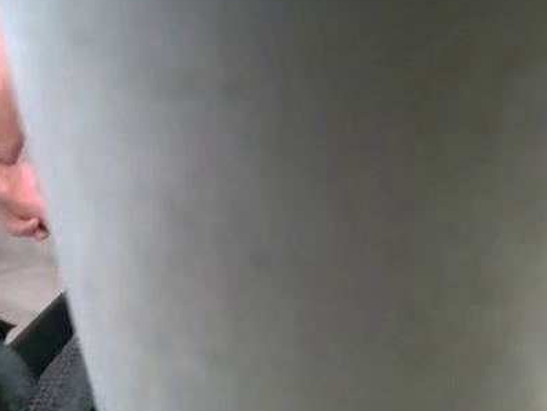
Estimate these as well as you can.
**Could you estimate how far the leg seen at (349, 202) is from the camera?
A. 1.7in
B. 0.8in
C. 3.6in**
A.

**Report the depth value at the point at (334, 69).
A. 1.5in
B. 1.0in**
A.

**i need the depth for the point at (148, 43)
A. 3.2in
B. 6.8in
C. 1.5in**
C.

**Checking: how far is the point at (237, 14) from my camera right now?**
1.5in

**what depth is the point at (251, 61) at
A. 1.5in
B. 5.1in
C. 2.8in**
A.

